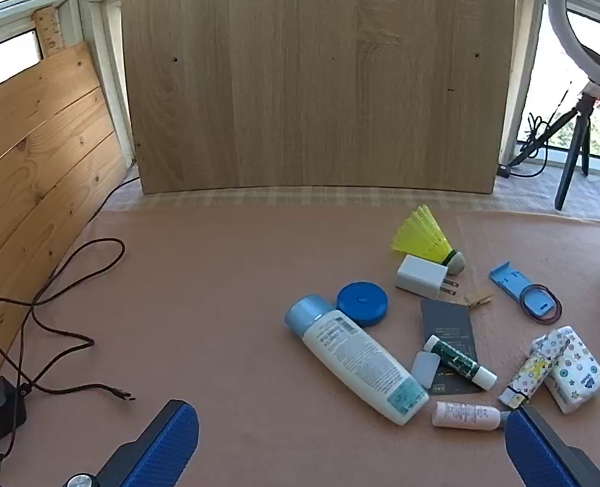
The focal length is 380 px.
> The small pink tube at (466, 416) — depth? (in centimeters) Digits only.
24.3
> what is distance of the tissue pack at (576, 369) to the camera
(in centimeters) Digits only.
24.6
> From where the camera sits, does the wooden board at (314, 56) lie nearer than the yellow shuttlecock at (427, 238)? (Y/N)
N.
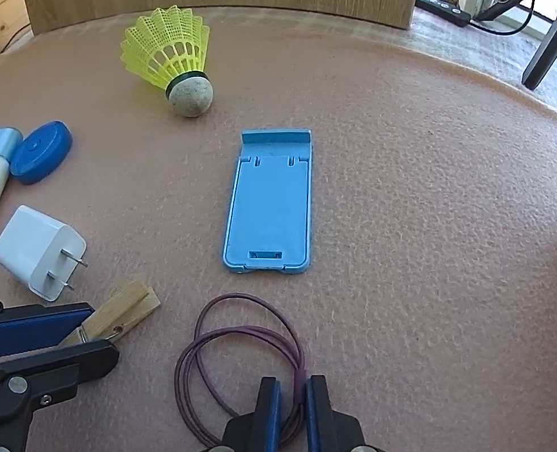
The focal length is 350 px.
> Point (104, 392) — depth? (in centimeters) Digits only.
12.1
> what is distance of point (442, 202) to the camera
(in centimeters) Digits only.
15.7
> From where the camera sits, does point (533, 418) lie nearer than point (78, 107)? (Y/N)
Y.
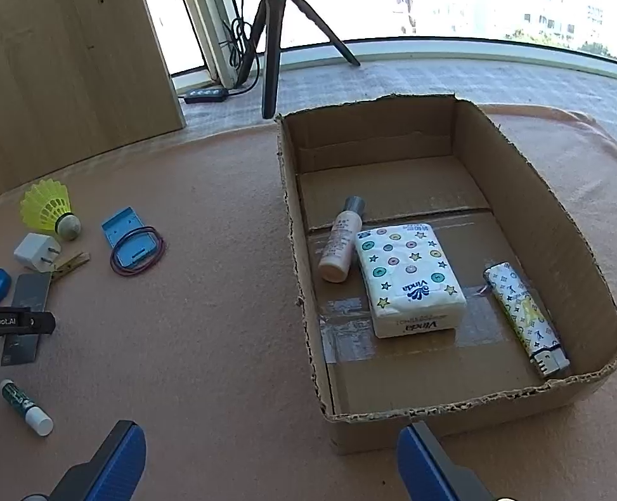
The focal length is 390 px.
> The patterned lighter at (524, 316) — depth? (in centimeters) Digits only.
21.3
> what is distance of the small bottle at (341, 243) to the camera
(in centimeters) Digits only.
26.1
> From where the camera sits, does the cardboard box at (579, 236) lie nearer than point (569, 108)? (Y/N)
Y.
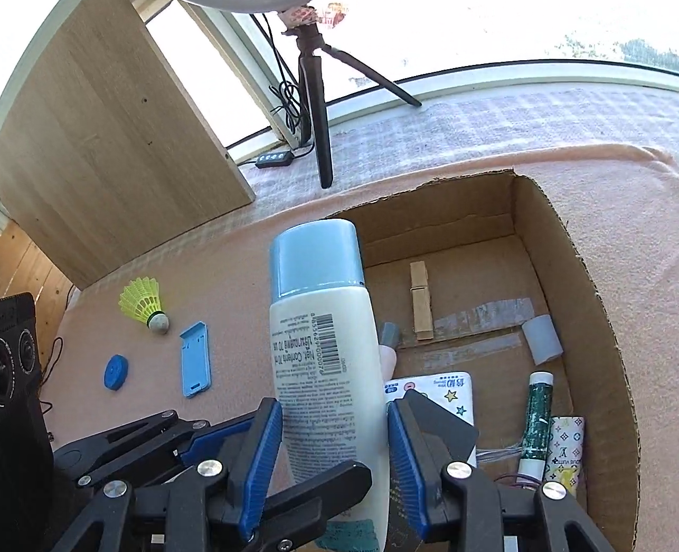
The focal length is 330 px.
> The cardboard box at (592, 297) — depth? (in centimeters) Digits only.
13.5
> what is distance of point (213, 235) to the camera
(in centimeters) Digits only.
43.0
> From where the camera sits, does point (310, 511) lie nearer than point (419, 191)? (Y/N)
Y.
